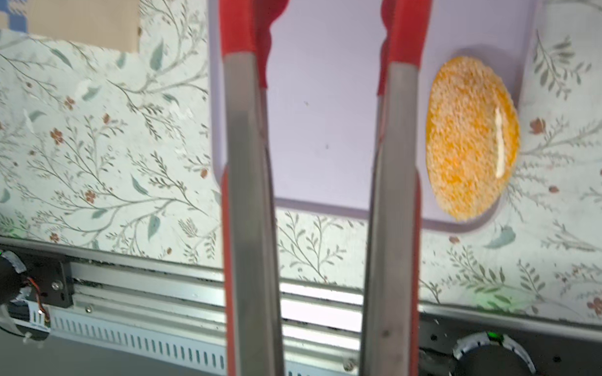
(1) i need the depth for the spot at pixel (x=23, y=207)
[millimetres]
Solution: around 466 millimetres
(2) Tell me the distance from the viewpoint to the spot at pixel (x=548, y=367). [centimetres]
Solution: around 26.7 centimetres
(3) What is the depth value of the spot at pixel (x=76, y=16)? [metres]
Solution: around 0.295 metres
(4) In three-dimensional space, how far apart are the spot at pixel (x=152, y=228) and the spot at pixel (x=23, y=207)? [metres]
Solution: around 0.210 metres
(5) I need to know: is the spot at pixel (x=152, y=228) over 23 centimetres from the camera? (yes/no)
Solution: yes
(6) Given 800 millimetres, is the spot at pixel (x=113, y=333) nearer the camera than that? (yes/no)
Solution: yes
